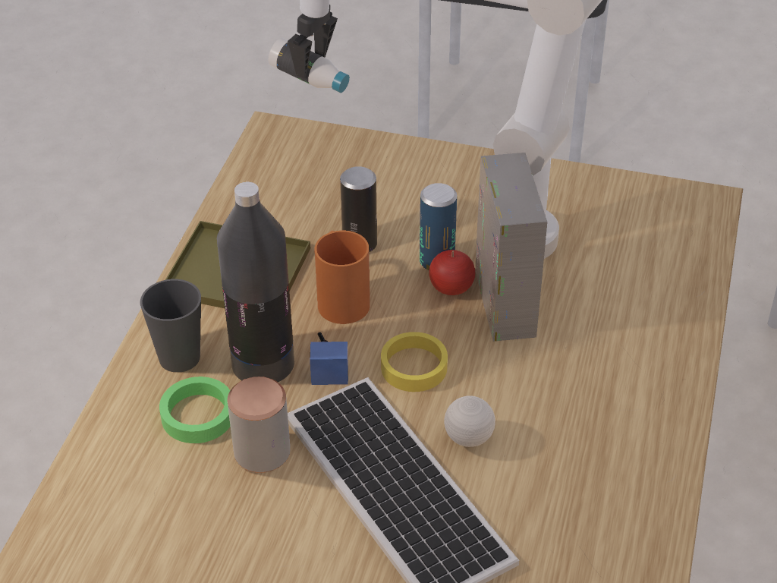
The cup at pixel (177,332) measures 0.2 feet across.
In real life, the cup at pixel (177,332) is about 0.4 feet long.
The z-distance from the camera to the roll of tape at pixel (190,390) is 6.2 feet.
